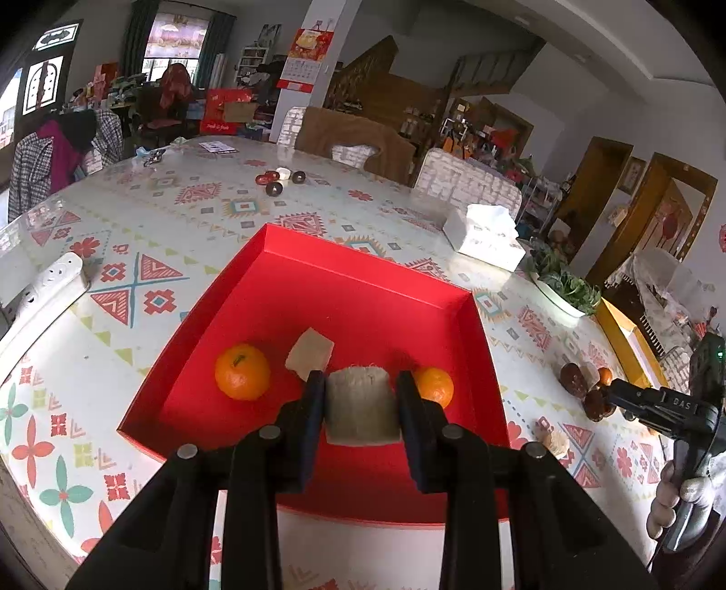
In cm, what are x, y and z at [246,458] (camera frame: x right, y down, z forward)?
(-3.3, 4.4, 6.7)

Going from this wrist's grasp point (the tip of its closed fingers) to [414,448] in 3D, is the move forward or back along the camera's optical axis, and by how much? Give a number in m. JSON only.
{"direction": "back", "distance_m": 0.051}

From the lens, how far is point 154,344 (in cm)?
16.6

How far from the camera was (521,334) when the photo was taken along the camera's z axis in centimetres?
33.1

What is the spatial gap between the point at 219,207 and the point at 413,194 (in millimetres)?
470

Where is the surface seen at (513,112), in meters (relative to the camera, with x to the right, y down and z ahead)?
(2.449, -3.116, 3.193)

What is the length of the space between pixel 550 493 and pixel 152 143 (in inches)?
133.28

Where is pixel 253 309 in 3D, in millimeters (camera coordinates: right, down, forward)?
(-89, 3, 220)

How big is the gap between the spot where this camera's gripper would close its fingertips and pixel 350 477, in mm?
70

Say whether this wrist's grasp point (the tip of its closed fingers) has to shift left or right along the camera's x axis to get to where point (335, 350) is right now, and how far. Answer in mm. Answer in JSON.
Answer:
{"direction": "left", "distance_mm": 20}

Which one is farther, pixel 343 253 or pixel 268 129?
pixel 268 129

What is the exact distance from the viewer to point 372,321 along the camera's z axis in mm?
255

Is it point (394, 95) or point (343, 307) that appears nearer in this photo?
point (343, 307)

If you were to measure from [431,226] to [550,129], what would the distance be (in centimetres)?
481.0

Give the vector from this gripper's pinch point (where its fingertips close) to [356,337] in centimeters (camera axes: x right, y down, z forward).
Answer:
(-0.4, -0.8, 10.3)

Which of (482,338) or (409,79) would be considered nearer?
(482,338)

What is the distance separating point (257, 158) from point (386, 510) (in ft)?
2.17

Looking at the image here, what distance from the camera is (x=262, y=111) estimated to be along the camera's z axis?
2073mm

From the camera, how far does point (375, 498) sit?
0.456 feet

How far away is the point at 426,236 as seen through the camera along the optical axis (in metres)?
0.46

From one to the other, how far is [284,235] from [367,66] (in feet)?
13.62

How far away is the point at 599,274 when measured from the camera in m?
2.04

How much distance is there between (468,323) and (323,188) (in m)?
0.37

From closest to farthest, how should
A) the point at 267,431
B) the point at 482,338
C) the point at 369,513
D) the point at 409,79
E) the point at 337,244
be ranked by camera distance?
the point at 267,431 → the point at 369,513 → the point at 482,338 → the point at 337,244 → the point at 409,79

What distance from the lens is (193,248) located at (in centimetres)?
25.6

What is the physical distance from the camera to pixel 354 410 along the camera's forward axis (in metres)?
0.10

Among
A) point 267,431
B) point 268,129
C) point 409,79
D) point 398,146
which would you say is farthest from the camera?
point 409,79
